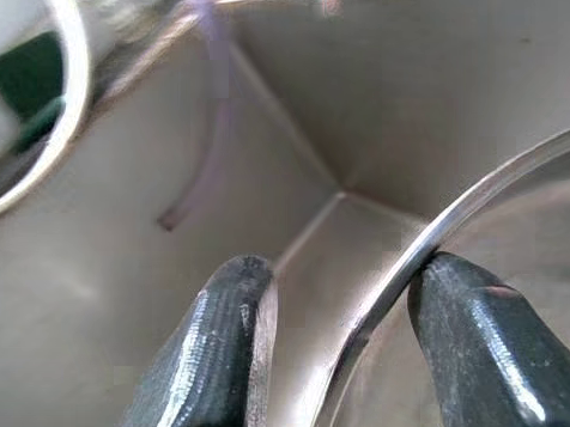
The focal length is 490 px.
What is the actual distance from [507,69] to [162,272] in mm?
306

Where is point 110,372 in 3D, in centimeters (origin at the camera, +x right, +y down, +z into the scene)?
(-14.8, 13.6, 40.6)

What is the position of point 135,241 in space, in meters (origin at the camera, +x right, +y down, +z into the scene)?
(-0.120, 0.022, 0.390)

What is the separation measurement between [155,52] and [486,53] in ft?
0.786

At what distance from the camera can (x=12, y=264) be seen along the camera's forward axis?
347 millimetres

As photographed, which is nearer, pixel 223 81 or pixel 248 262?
pixel 248 262

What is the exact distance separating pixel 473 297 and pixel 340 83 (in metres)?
0.266

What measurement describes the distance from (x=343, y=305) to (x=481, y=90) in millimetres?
230

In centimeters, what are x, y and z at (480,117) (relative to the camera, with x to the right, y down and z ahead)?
(10.3, -5.0, 24.6)

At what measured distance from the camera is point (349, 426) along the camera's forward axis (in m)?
0.114

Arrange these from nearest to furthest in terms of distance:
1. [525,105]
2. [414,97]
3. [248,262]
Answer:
[248,262], [525,105], [414,97]

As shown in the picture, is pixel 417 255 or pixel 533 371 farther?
pixel 417 255

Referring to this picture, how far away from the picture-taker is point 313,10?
0.276 m

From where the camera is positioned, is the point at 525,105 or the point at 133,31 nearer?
the point at 525,105

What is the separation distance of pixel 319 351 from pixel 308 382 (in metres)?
0.027

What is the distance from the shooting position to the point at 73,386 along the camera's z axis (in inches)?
15.45

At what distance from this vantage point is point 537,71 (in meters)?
0.199

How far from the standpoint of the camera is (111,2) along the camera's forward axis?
1.184 feet

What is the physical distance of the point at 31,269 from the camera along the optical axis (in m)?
0.354

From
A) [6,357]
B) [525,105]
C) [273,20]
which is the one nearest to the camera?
[525,105]

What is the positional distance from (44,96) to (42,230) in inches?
3.95

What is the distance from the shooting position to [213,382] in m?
0.061

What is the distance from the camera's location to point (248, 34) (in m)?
0.354
